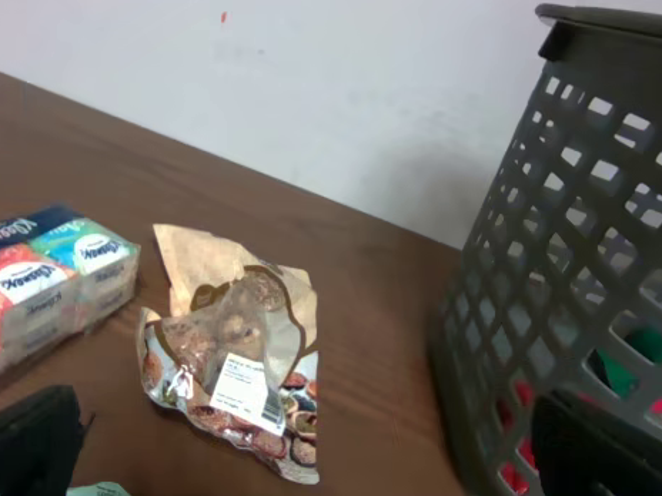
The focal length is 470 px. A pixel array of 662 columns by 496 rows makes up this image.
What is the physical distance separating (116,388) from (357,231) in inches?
14.25

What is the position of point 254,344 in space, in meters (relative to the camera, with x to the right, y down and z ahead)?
(-0.053, 0.066, 0.317)

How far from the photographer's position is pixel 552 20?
308 mm

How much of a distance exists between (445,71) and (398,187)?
15.0 centimetres

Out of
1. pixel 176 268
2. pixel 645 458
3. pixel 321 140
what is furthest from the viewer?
pixel 321 140

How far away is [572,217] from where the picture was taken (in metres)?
0.25

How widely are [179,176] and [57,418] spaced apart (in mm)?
480

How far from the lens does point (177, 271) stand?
0.34 metres

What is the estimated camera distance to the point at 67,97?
59.8 cm

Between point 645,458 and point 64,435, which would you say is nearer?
point 645,458

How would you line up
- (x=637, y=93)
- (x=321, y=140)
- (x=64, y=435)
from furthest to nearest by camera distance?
(x=321, y=140) > (x=637, y=93) > (x=64, y=435)

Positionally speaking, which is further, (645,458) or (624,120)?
(624,120)

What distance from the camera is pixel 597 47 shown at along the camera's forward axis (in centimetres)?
25.5

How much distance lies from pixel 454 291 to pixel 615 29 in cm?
22.1

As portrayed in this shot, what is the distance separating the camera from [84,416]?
0.826 feet

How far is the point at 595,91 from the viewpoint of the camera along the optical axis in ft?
0.82

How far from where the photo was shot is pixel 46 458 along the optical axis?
81 mm

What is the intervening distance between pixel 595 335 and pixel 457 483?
15.6 cm

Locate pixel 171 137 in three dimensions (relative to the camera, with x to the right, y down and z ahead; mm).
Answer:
(-215, -149, 611)

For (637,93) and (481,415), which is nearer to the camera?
(637,93)

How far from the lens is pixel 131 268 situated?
1.037 feet

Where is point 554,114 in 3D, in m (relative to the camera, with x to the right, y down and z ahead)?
(0.136, -0.082, 0.291)

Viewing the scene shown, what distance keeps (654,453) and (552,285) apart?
0.20 m
